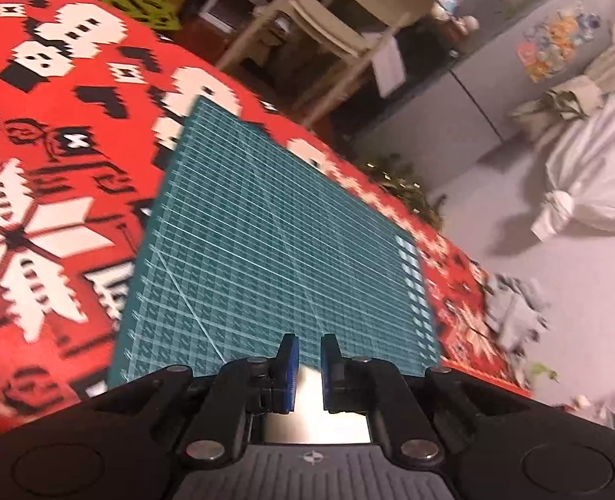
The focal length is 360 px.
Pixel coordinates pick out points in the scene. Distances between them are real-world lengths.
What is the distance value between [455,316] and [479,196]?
1.418 meters

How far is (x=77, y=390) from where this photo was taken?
4.84 inches

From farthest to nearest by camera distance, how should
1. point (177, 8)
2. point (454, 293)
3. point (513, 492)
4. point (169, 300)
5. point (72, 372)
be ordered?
point (177, 8)
point (454, 293)
point (169, 300)
point (72, 372)
point (513, 492)

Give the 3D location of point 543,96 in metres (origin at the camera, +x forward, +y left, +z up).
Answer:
(1.237, -1.024, 0.676)

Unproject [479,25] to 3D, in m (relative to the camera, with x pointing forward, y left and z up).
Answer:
(1.217, -0.732, 0.975)

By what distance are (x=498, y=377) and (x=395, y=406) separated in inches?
18.20

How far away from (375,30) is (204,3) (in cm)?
77.4

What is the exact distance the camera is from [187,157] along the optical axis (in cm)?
23.4

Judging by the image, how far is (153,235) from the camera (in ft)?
0.618

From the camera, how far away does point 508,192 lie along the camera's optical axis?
1.496m

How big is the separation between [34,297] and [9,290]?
13 mm

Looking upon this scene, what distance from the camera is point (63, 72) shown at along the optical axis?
186 mm

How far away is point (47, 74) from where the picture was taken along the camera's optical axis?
0.175m

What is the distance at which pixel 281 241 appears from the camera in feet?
0.861

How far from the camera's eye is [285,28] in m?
1.308

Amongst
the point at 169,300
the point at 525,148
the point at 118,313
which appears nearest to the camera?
the point at 118,313

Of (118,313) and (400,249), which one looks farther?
(400,249)

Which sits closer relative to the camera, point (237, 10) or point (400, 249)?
point (400, 249)

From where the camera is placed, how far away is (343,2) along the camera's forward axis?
4.528 feet

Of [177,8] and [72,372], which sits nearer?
[72,372]

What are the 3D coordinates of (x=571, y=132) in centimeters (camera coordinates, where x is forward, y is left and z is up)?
(121.4, -114.4, 52.1)

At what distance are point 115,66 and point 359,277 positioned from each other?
0.876 feet
